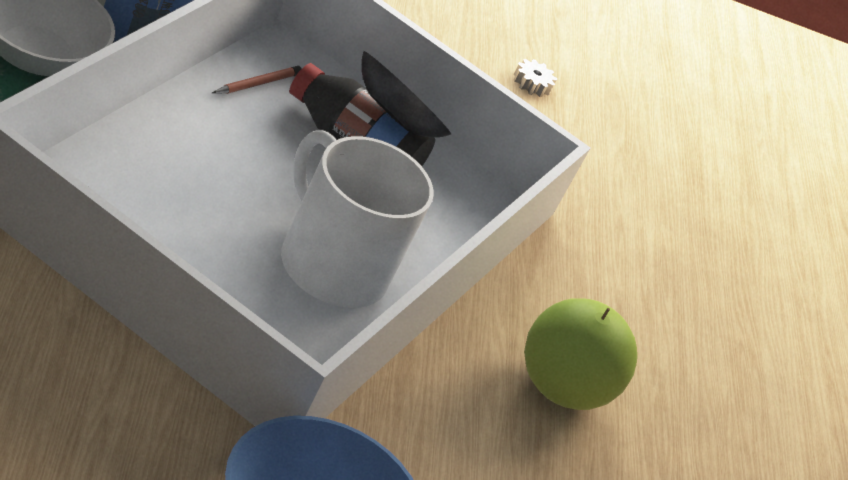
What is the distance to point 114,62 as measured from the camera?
139.7 centimetres

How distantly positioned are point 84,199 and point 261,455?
0.688ft

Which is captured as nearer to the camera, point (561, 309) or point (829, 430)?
point (561, 309)

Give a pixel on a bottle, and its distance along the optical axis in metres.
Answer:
[353, 112], 1.495 metres

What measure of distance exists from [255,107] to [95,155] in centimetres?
16.4

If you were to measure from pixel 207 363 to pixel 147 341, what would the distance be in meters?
0.050

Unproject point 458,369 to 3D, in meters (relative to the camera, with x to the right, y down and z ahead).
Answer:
(0.025, 0.095, 1.391)

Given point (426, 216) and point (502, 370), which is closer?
point (502, 370)

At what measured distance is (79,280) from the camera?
130.0 centimetres

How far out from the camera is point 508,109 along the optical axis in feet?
5.063

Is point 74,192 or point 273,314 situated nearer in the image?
point 74,192

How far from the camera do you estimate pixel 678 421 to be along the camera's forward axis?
144.1 centimetres

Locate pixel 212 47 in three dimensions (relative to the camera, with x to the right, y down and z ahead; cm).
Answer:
(-17.2, -15.7, 154.1)

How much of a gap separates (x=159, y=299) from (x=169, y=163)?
192mm

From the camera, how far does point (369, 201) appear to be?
142.5 cm

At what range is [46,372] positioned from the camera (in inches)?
48.76

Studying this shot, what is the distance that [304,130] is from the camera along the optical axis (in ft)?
5.002

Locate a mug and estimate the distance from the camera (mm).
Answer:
(349,234), 1343 mm

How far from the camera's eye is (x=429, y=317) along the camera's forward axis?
1.395 m
